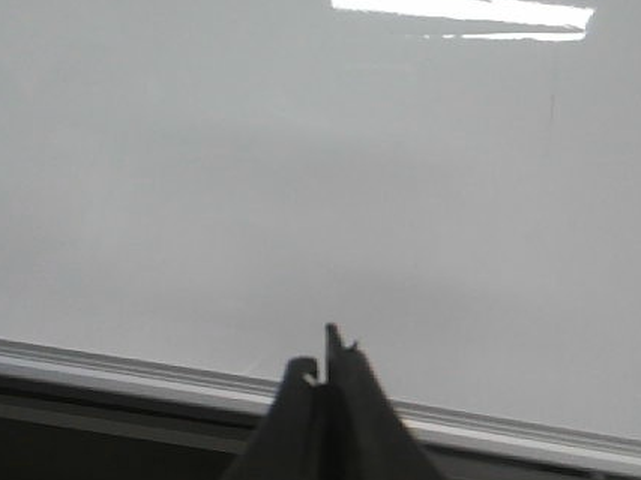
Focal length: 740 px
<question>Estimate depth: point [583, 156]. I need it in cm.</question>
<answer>32.5 cm</answer>
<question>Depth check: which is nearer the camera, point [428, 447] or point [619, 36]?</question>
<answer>point [619, 36]</answer>
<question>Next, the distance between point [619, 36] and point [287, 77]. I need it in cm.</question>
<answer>14.3 cm</answer>
